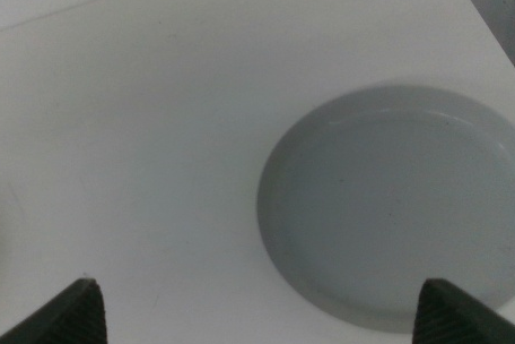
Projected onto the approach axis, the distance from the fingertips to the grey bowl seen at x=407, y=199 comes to 23 centimetres.
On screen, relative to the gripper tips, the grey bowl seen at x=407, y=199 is higher.
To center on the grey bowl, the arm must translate right.
